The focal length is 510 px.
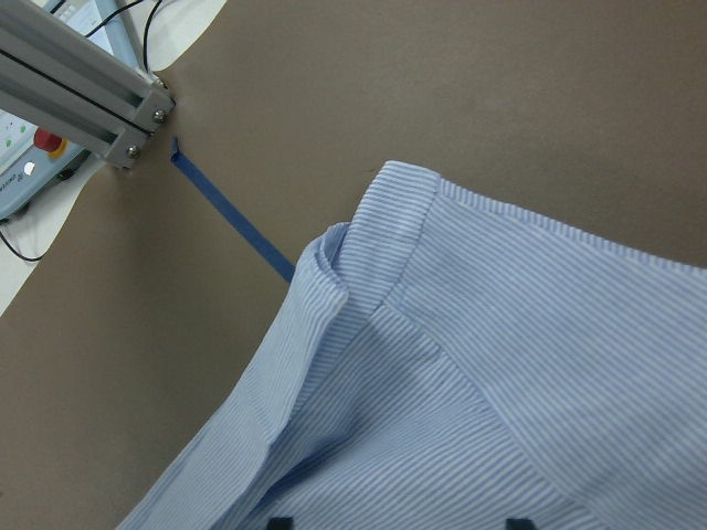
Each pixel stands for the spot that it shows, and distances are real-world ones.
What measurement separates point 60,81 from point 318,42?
0.535 ft

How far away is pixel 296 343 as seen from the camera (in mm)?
226

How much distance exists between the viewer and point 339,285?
0.703 feet

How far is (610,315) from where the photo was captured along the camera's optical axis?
195mm

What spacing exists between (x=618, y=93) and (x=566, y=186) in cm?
5.2

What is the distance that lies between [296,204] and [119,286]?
0.153 meters

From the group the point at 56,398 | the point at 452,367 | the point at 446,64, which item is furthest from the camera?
the point at 56,398

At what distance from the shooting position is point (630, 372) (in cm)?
18.6

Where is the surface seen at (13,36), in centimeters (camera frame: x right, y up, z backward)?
(-19.0, 12.6, -28.2)

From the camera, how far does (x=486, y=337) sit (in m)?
0.222

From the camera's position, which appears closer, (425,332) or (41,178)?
(425,332)

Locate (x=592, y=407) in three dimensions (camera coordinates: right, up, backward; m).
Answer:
(0.088, -0.053, -0.189)

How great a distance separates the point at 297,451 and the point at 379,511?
0.046 metres

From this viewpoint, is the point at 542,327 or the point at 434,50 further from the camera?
the point at 434,50

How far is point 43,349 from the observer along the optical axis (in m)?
0.391

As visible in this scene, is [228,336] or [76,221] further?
[76,221]

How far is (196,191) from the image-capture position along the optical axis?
356mm

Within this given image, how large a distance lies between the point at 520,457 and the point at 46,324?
1.187 feet

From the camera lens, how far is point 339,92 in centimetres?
32.2

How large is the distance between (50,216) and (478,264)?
0.558 meters

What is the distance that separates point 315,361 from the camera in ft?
0.765

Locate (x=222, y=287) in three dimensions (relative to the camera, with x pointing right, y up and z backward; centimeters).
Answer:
(-8.5, -1.6, -32.8)

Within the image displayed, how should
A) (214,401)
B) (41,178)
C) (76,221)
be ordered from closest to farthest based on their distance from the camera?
(214,401)
(76,221)
(41,178)
